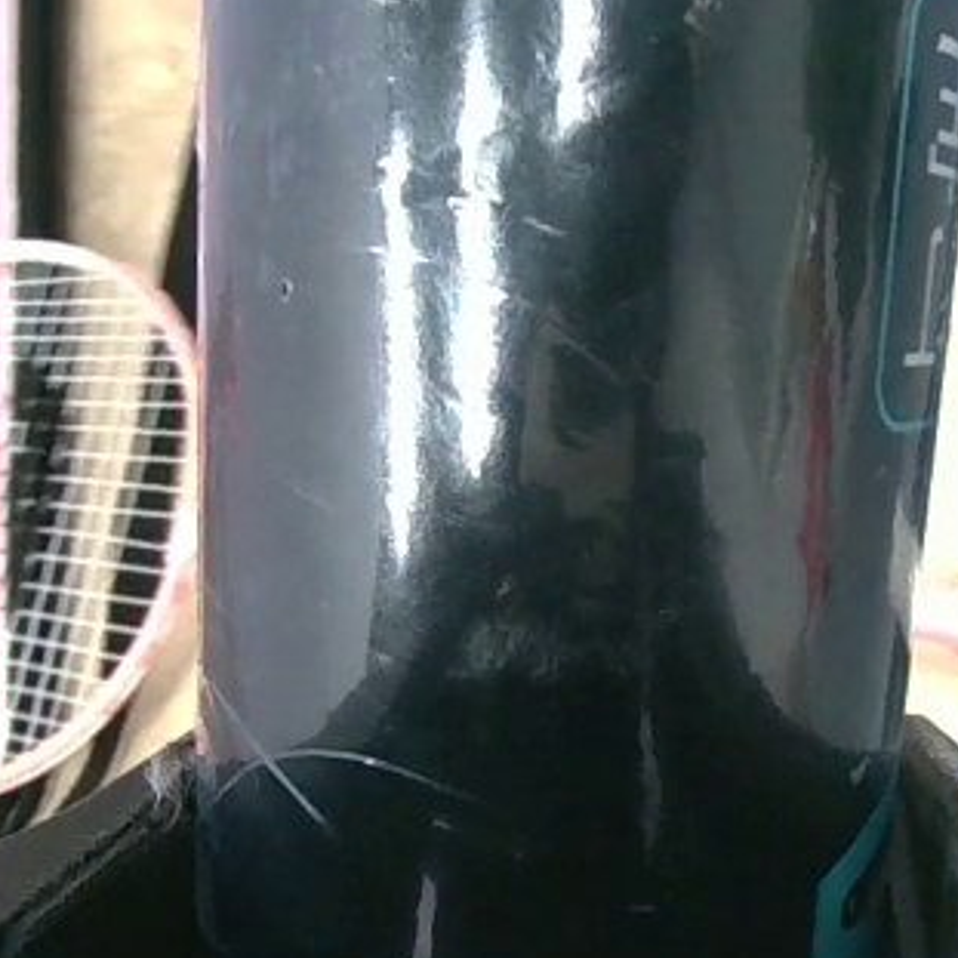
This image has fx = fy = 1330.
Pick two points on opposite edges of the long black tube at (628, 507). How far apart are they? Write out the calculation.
Actual span ≈ 5.8 cm
Edges: (207, 504), (919, 510)
Span in pixels = √((919 - 207)² + (510 - 504)²) = 712 px
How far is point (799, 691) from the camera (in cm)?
10.4
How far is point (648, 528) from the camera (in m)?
0.095
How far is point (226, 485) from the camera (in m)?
0.104
